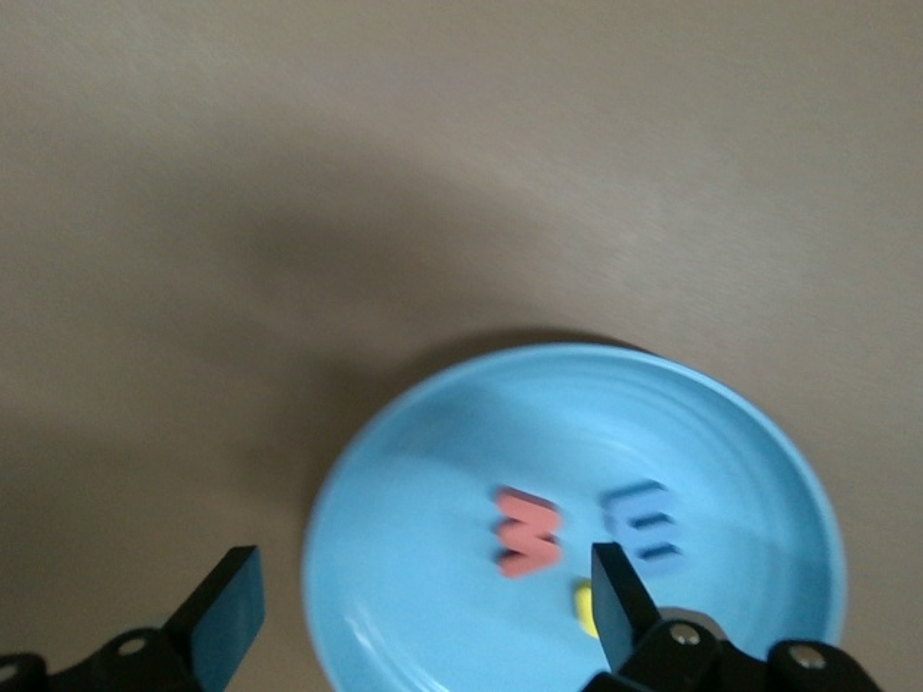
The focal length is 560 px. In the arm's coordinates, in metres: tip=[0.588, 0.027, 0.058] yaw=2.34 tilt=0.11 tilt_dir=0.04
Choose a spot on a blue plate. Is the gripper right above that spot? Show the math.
Blue plate: pixel (620, 436)
Spot straight below the gripper: (445, 473)
Offset right in the picture ≈ 0.068 m
Offset up in the picture ≈ 0.015 m
Picture right, in the arm's axes = (cos(yaw), sin(yaw)) = (cos(2.34), sin(2.34)) = (-0.696, 0.718)
Picture up, in the arm's axes = (-sin(yaw), cos(yaw)) = (-0.718, -0.696)
Move = offset right * picture right + offset up * picture up = 0.068 * (-0.696, 0.718) + 0.015 * (-0.718, -0.696) = (-0.058, 0.038) m
Goal = tip + move = (0.588, 0.027) + (-0.058, 0.038) = (0.530, 0.065) m
Length of the move = sqrt((-0.058)^2 + 0.038^2) = 0.069 m
Lined up (within 0.02 m)? 0.069 >= 0.02, so no
